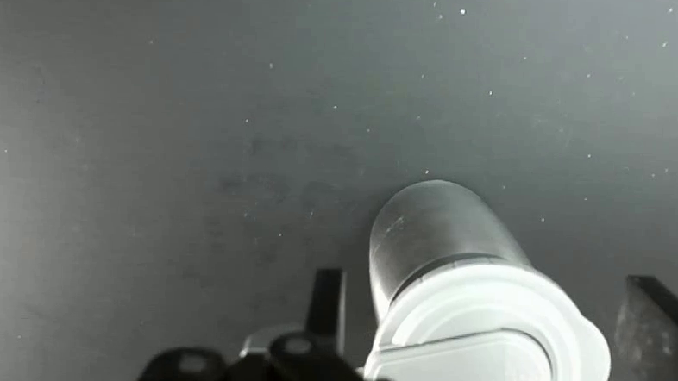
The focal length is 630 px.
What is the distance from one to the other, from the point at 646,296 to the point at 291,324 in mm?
370

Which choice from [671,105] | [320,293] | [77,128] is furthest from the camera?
[77,128]

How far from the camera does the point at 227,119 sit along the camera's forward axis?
47.2 cm

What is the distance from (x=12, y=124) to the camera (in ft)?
1.58

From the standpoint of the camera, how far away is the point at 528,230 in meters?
0.47

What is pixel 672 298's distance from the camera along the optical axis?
142mm

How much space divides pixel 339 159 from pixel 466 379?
25.9cm

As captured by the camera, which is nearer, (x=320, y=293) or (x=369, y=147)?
(x=320, y=293)

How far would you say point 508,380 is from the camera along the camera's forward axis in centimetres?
23.6

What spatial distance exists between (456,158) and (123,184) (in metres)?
0.25

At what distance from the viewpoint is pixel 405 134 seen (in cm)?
46.6

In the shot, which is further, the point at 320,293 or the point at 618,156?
the point at 618,156

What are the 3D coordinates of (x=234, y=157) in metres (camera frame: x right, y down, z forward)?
(-0.077, -0.024, 0.476)

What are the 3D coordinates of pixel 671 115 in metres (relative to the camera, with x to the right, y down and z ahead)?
(0.240, -0.054, 0.451)

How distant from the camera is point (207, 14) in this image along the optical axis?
1.521 ft

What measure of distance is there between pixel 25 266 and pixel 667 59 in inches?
19.73

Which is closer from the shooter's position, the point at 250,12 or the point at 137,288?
the point at 250,12

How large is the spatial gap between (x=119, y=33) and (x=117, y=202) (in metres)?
0.12

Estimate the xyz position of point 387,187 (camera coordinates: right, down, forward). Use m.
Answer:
(0.037, -0.002, 0.472)

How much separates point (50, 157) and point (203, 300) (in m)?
0.15

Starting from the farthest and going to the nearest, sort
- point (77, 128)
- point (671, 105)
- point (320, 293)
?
point (77, 128), point (671, 105), point (320, 293)

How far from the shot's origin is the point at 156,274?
49.3cm

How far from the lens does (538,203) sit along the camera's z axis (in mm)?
466
